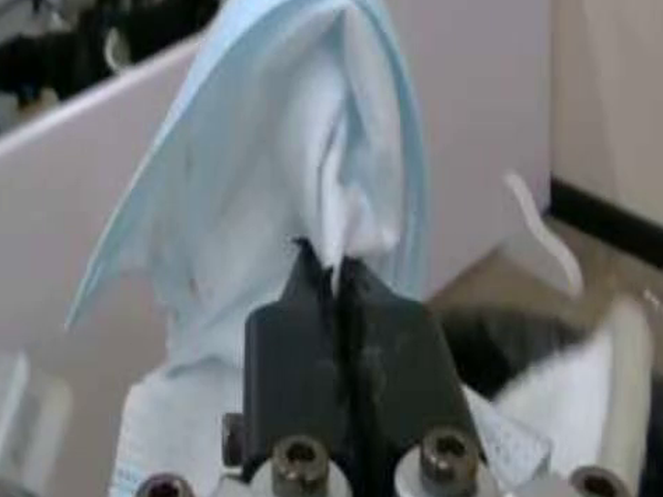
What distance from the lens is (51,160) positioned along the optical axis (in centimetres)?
62.7

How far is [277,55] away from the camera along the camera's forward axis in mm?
130

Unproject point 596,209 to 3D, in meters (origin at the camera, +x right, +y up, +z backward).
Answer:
(0.390, 0.042, -1.053)

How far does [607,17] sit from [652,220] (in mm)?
221

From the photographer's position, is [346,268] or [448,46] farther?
[448,46]

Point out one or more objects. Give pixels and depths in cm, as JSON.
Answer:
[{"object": "tissue", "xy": [281, 189], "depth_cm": 13.4}]

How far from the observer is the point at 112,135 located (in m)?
0.654

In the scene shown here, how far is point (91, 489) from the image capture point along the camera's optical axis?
2.439 ft

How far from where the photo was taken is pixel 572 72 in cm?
100.4

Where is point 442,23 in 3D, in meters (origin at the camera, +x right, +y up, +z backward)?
(0.133, 0.205, -0.860)

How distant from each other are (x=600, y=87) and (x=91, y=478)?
76.6 centimetres

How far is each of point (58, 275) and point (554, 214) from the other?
2.543ft

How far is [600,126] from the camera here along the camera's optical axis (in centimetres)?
99.8

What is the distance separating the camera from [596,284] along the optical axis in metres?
1.030

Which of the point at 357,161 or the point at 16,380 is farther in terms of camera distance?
the point at 16,380

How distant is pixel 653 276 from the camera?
3.332 ft

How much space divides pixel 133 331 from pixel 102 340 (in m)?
0.035
